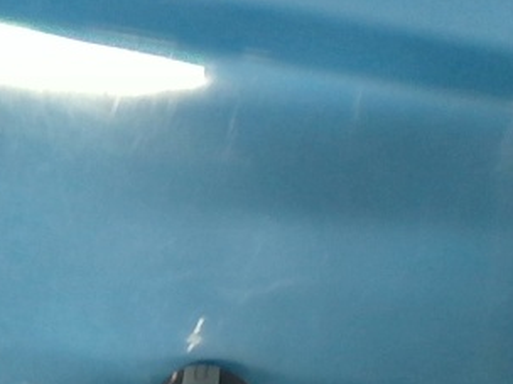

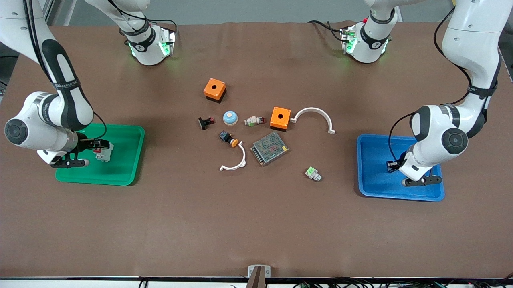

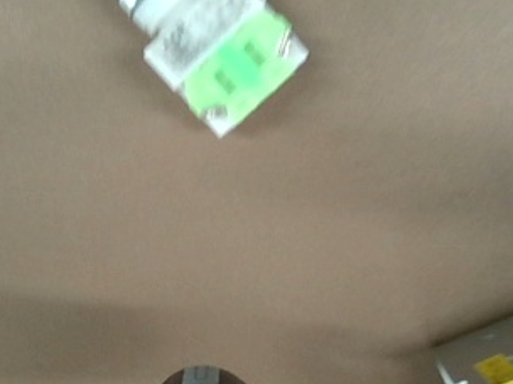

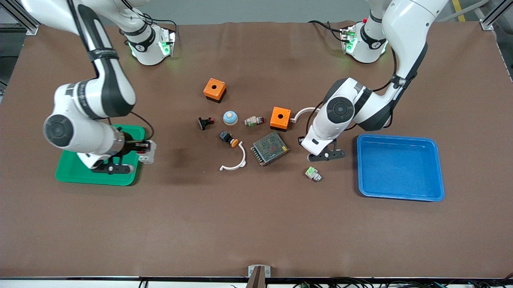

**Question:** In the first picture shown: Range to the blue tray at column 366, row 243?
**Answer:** The depth is 178 mm.

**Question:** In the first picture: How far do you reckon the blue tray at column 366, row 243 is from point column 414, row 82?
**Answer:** About 44 mm, straight-line.

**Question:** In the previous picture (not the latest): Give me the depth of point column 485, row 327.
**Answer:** About 241 mm.

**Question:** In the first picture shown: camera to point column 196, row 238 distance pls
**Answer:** 178 mm or so.

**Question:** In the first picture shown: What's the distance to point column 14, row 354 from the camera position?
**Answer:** Point column 14, row 354 sits about 182 mm away.

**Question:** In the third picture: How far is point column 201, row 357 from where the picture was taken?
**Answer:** Roughly 241 mm from the viewpoint.

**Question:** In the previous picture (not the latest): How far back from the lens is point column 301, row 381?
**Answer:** 244 mm from the camera.

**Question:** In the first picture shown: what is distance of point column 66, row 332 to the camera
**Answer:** It's 181 mm away.

